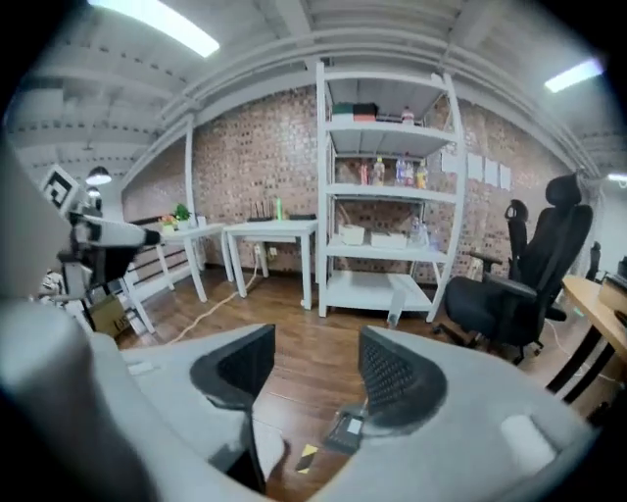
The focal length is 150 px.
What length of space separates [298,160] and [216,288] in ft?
5.917

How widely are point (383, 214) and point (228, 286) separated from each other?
199.0 cm

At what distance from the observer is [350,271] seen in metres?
1.674

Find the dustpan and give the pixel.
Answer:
[347, 429]

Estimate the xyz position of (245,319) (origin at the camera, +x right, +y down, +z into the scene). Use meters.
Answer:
(-0.615, 0.569, 1.174)

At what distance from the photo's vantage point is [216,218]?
192.9 centimetres

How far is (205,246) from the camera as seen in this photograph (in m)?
2.126

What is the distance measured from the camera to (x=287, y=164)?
1.504m

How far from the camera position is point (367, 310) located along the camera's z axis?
1.290 m

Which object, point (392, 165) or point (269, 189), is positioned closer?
point (392, 165)

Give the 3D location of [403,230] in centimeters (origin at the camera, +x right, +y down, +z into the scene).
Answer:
(94.4, -25.3, 145.4)

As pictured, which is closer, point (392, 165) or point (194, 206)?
point (392, 165)

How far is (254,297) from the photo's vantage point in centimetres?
149.4

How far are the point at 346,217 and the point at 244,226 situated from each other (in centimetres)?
103.8

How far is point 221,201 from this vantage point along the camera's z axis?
71.77 inches

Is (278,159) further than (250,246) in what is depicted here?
No

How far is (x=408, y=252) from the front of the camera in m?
0.960

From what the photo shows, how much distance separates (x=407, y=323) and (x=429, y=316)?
21.1cm
